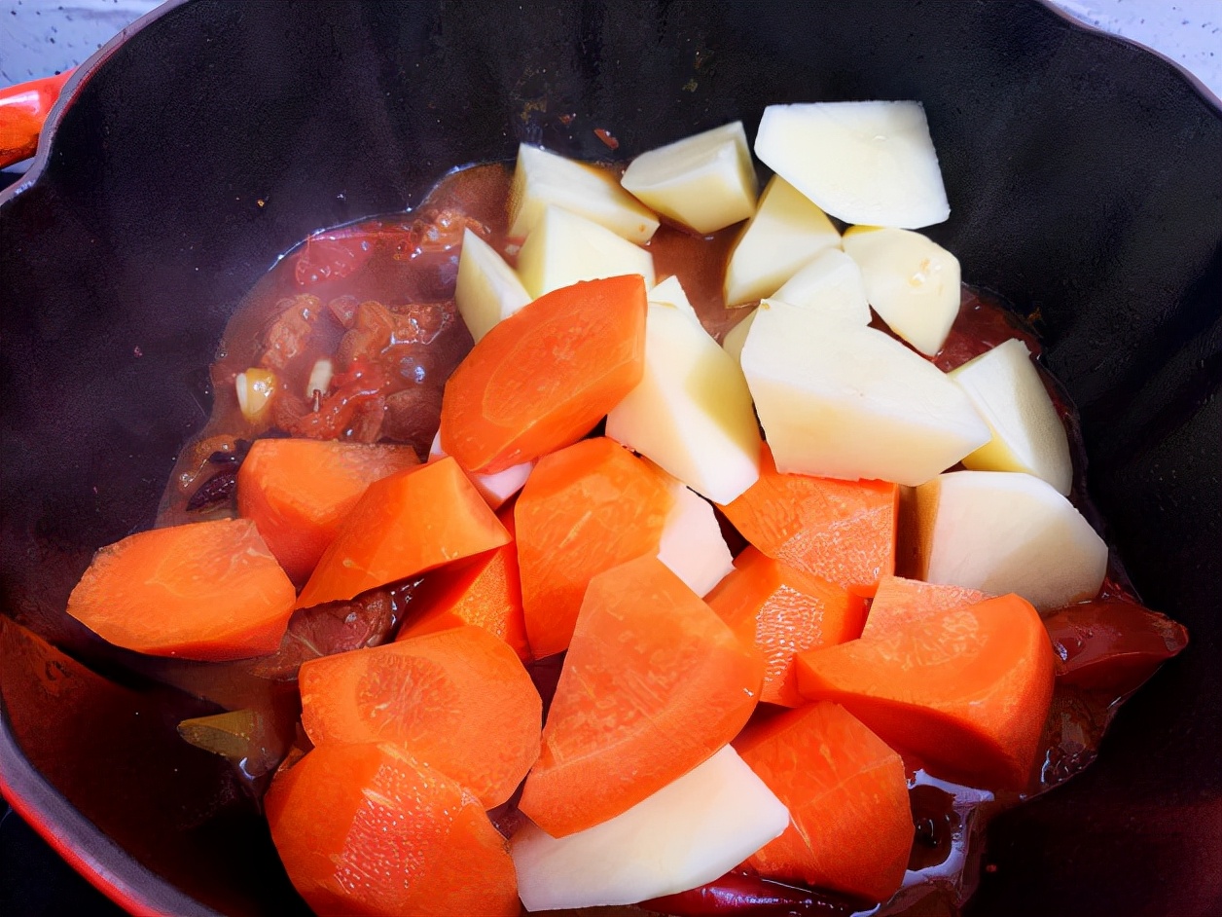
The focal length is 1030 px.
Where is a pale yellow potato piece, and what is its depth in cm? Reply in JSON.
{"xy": [1008, 537], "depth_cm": 20.2}
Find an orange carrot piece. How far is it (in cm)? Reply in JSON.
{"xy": [638, 698], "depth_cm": 17.2}
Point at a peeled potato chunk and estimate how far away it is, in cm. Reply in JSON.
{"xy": [853, 401], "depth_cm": 19.0}
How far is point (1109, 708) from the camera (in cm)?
20.1
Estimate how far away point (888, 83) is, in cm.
24.3
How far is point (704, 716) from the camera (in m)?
0.171
